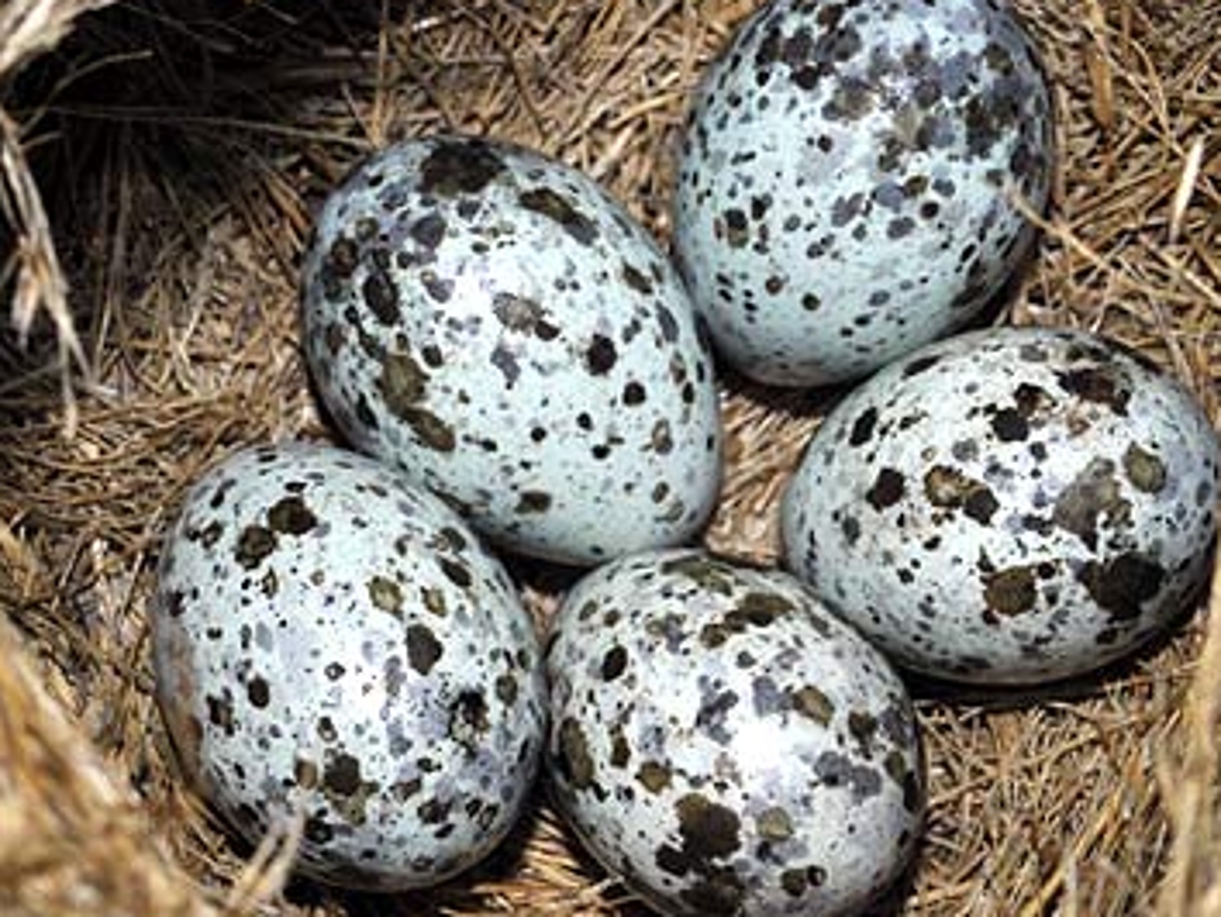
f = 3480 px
line length the brown speckled egg located at (346, 667) to the surface at (143, 349) (mm) = 27
distance from camera to the brown speckled egg located at (346, 667) (mm) = 161
true distance the speckled egg located at (1008, 505) to the surface at (1046, 725) (mm) = 15
